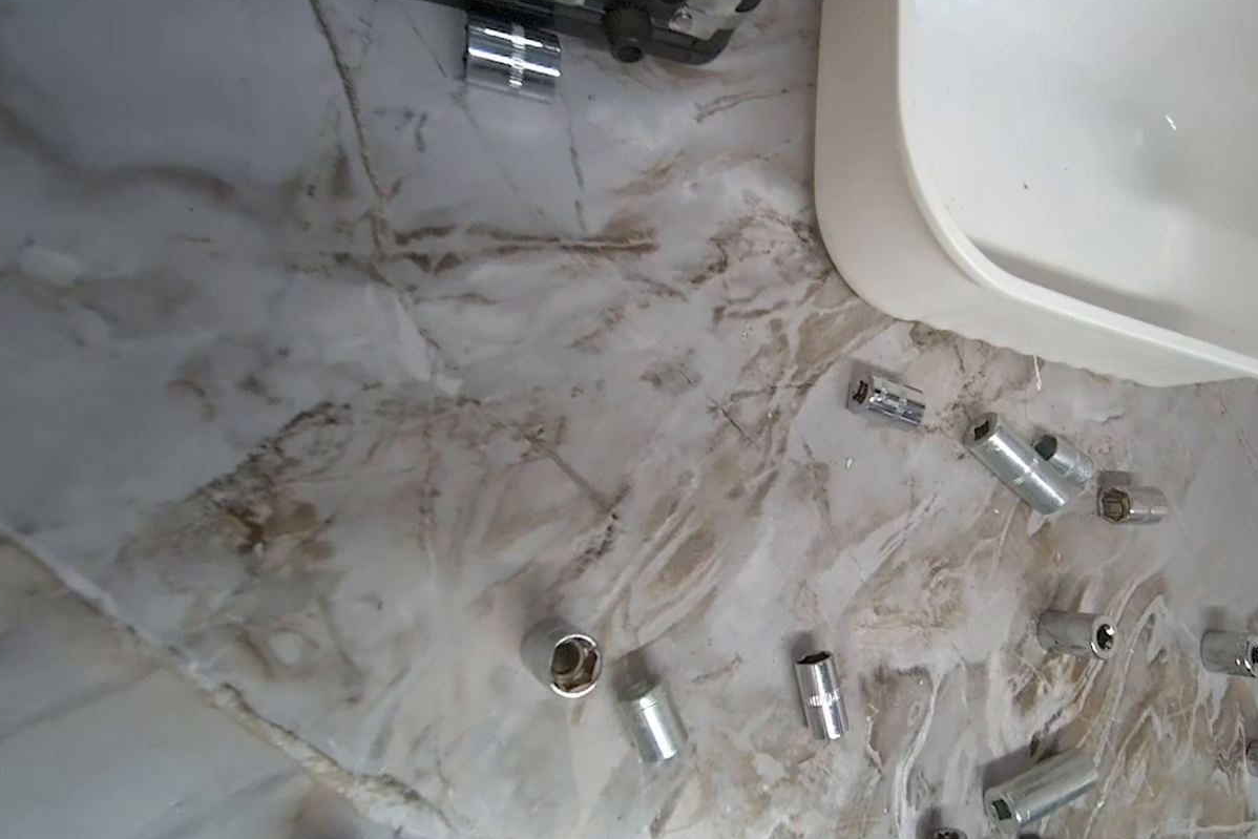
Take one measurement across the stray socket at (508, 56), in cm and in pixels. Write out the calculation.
Physical span ≈ 2.5 cm
Endpoints: (466, 47), (559, 67)
Span in pixels = √((559 − 466)² + (67 − 47)²) = 95 px
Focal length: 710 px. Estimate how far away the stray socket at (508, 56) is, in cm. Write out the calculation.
Depth = focal length × physical span / span in pixels = 710 × 2.5 / 95 = 18.7 cm
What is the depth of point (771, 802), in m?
0.237
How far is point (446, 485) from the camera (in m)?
0.198
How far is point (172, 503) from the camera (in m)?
0.170
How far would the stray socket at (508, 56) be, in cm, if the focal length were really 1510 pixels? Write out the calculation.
Depth = focal length × physical span / span in pixels = 1510 × 2.5 / 95 = 39.7 cm
